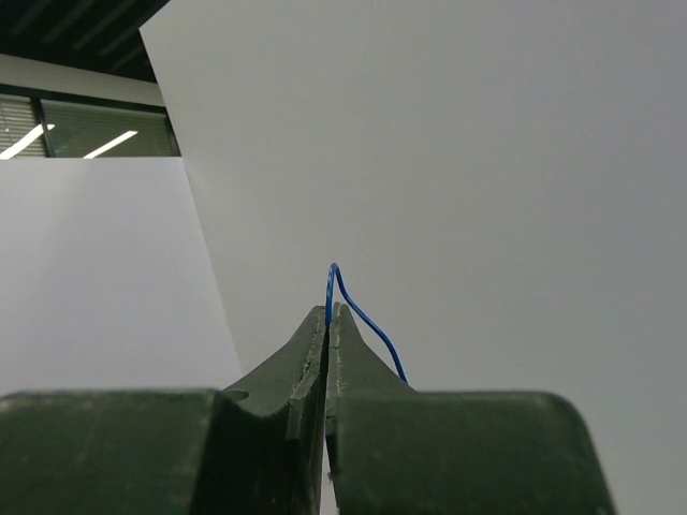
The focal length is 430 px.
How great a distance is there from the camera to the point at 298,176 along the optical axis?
72.8 centimetres

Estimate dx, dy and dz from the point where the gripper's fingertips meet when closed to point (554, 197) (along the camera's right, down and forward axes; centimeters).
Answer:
(26.5, -9.7, 37.5)

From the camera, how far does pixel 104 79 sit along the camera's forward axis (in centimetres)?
282.6

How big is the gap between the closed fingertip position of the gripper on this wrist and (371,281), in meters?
0.558

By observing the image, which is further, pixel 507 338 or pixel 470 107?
pixel 507 338

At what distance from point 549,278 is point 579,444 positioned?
22.76 inches

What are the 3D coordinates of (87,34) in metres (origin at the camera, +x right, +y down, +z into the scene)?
(-1.483, -1.296, 2.406)

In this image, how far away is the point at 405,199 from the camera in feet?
2.076

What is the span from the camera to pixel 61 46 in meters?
2.492

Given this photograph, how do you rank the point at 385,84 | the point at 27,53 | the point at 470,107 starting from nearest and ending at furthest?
the point at 470,107 < the point at 385,84 < the point at 27,53

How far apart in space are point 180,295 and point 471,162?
0.600m

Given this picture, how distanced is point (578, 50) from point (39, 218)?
783mm

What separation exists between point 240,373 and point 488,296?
0.578 meters

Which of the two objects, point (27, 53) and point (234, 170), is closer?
point (234, 170)

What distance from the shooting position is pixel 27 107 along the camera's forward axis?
2553 millimetres

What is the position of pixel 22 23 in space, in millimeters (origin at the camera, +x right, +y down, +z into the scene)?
(-1756, -1288, 2280)

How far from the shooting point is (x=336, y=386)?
0.259 ft

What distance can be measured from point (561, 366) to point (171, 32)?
0.889 m

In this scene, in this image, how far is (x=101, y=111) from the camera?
2826 millimetres

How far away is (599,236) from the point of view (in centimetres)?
50.9

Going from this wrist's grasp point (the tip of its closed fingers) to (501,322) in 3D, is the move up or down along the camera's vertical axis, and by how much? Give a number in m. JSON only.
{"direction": "down", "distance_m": 0.069}

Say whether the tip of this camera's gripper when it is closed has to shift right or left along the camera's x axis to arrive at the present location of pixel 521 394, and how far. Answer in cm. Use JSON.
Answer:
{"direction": "right", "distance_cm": 1.9}

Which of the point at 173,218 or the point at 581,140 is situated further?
the point at 173,218

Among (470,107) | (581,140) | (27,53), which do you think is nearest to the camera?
(581,140)

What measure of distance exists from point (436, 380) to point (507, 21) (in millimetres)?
518

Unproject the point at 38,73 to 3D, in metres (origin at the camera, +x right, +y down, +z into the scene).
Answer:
(-1.879, -1.142, 2.560)

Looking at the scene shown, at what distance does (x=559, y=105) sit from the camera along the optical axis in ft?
1.626
